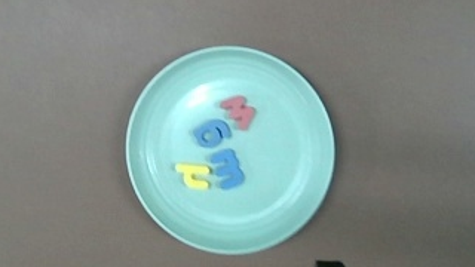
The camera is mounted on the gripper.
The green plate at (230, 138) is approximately 20.1 centimeters in width.
